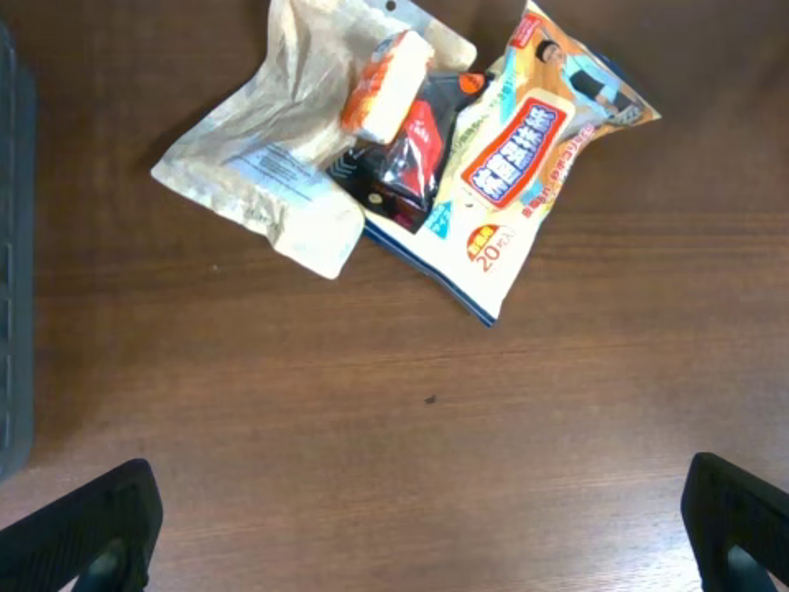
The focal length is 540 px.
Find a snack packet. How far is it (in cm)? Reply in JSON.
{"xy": [558, 101], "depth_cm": 38.4}
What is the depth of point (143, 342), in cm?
38.9
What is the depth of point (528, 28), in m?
0.403
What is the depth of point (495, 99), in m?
0.393
